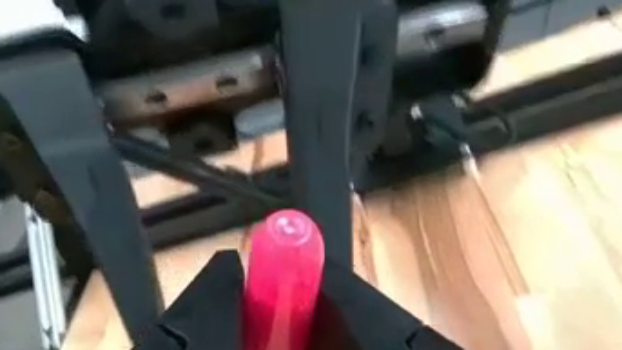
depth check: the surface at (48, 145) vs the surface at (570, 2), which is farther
The surface at (570, 2), I'd say.

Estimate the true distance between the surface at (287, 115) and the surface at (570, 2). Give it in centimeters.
Roughly 298.4 centimetres.

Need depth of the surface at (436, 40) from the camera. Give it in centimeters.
17.4 centimetres or so.

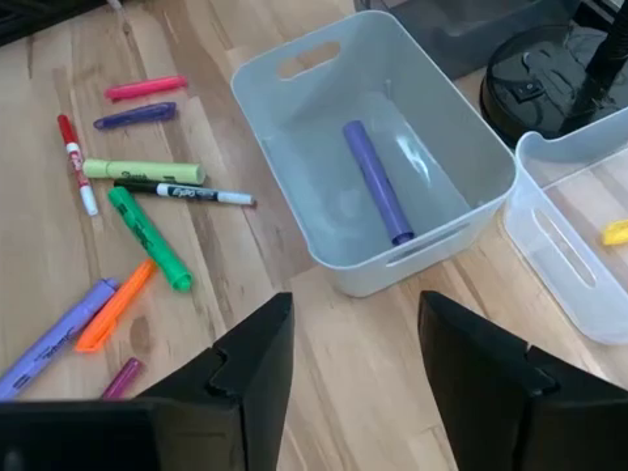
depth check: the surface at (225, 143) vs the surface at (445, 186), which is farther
The surface at (225, 143), I'd say.

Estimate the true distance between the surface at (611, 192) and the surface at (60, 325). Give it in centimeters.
Roughly 43.8 centimetres.

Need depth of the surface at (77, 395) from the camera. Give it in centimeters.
31.9 centimetres or so.

